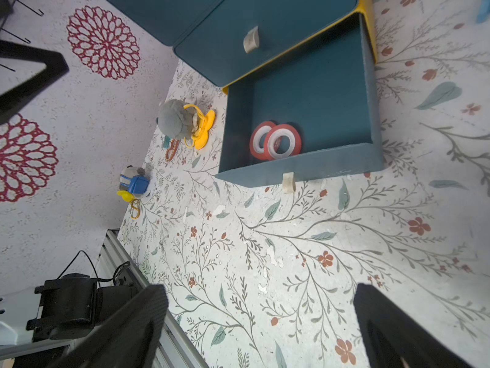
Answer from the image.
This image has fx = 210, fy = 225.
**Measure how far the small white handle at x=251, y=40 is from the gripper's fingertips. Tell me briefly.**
202 mm away.

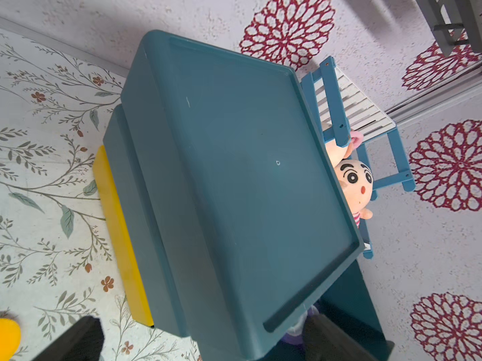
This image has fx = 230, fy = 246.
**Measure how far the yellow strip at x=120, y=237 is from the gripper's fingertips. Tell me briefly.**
199 mm away.

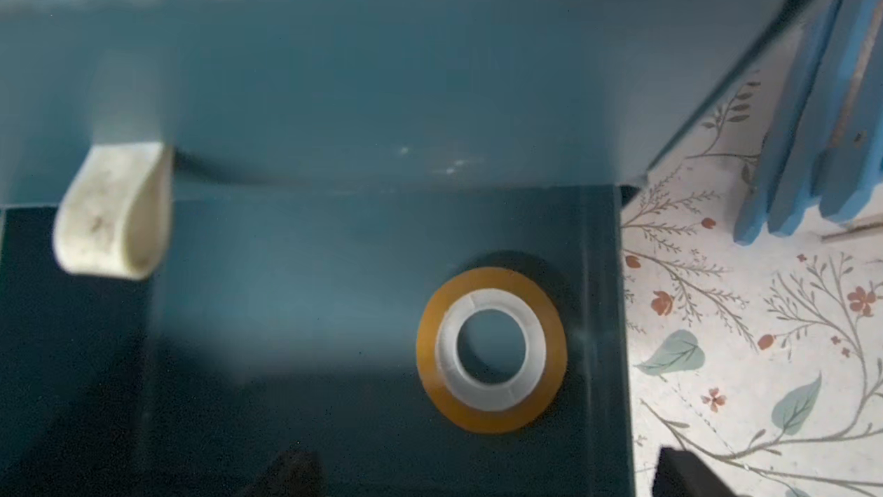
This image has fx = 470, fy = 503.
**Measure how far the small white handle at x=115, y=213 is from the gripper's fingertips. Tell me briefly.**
81 mm away.

